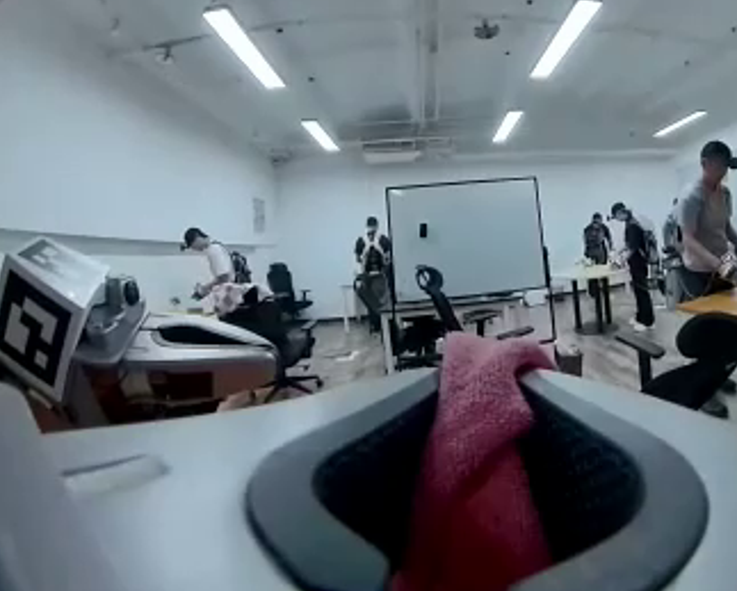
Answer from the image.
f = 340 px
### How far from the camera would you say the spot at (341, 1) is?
Close to 2508 mm.

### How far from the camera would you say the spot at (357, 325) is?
Close to 6276 mm.

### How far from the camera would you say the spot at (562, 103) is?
Close to 4472 mm.

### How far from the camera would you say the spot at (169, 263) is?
Close to 4155 mm.

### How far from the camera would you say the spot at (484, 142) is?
Close to 5188 mm.

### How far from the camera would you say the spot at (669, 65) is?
Close to 2848 mm.

